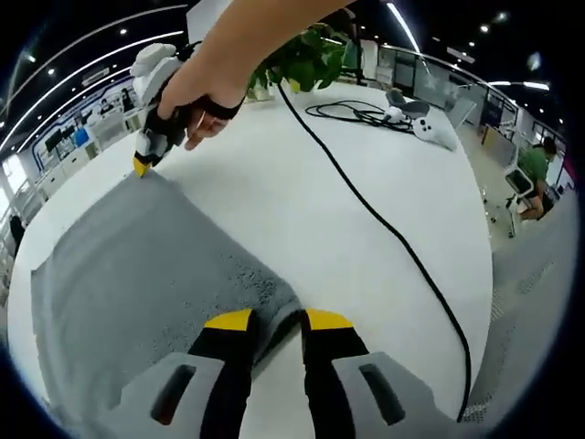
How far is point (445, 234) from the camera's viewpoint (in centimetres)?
16.7

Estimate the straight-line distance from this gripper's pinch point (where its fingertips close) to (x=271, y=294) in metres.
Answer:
0.009

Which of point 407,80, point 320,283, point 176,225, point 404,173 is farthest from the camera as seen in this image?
point 407,80

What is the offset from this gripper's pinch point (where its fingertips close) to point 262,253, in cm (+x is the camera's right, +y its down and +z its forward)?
(-2.0, -2.5, 3.9)

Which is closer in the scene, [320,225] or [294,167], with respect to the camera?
[320,225]

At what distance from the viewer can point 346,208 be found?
7.83 inches

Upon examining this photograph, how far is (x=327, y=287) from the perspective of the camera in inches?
5.49

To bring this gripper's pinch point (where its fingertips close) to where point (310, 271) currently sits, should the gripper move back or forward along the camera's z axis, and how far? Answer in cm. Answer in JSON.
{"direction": "forward", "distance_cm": 2.6}

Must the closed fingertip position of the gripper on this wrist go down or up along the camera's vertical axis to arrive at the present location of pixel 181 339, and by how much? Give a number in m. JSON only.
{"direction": "down", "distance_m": 0.025}

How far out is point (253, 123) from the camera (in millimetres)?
423

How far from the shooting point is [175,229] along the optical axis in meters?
0.171

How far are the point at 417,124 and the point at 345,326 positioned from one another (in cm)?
49.8

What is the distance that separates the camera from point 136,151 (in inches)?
7.66

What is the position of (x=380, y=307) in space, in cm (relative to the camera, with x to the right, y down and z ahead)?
(6.9, 6.3, 12.4)

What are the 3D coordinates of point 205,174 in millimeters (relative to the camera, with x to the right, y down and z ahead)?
(-123, -73, 261)

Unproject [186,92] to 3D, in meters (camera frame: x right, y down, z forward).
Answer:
(-0.099, -0.126, 0.136)

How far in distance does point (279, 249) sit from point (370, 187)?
0.142 metres

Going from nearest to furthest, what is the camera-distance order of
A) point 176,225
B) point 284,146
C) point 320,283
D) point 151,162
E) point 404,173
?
1. point 320,283
2. point 176,225
3. point 151,162
4. point 404,173
5. point 284,146

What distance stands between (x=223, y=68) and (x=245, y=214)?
0.146 m

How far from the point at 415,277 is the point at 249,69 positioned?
231 mm

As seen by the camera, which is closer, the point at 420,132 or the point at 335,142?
the point at 335,142

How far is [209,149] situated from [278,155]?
14.2cm

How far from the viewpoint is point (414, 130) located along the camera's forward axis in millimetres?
367

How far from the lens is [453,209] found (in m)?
0.195

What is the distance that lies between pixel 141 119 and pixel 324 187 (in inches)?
100.72

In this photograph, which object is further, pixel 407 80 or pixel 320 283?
pixel 407 80

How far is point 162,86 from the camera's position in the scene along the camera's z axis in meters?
0.140
